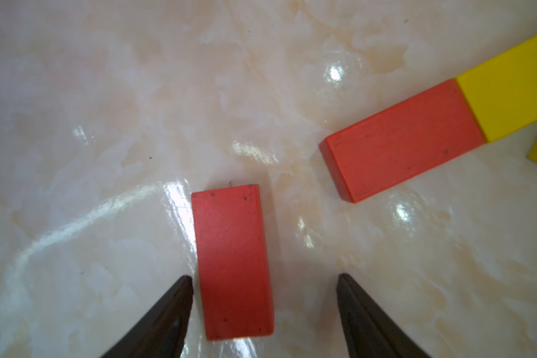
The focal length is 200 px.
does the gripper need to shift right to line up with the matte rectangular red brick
No.

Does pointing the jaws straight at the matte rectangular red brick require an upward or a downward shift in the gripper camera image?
up

